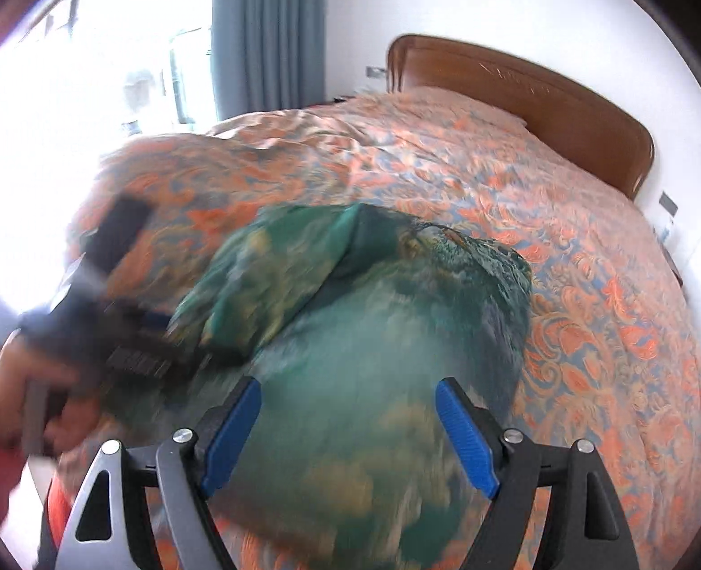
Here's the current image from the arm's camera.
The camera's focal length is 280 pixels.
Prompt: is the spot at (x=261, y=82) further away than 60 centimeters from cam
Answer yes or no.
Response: yes

